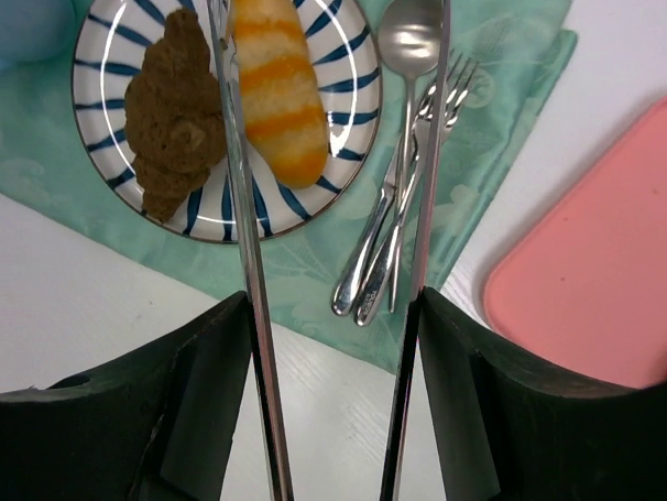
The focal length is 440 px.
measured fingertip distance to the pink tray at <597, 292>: 0.24 m
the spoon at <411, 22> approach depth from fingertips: 0.20 m
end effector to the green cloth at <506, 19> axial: 0.21 m
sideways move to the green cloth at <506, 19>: 0.11 m to the right
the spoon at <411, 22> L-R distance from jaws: 0.04 m to the right
